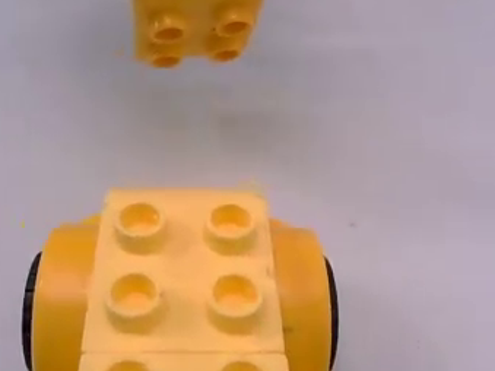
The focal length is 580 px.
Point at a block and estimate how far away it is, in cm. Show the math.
Pixel: (180, 282)
Endpoints: (92, 271), (273, 271)
Size in the image = 273 - 92 = 181 px
Actual size ≈ 3.1 cm
Depth = focal length * actual size / size in the image = 580 * 3.1 / 181 = 9.9 cm
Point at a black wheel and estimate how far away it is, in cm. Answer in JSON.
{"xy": [34, 268], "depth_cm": 11.2}
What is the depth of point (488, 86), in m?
0.22
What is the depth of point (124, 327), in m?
0.09
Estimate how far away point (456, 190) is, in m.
0.18
